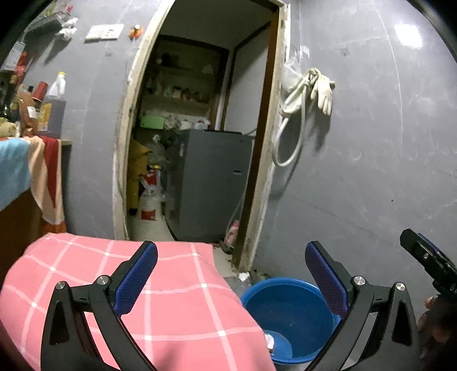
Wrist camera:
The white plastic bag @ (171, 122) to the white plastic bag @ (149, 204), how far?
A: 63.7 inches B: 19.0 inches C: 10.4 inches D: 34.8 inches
D

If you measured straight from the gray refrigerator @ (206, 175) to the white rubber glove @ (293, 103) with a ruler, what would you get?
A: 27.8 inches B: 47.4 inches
A

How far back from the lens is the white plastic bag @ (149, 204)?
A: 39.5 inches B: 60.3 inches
B

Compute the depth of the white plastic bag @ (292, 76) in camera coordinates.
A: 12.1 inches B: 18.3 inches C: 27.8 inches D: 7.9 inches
C

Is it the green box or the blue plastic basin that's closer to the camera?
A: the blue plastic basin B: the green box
A

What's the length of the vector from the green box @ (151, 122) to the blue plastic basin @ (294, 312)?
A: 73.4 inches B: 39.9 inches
A

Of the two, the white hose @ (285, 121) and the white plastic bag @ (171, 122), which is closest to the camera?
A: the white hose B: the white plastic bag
A

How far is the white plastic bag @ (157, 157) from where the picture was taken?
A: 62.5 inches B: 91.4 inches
A

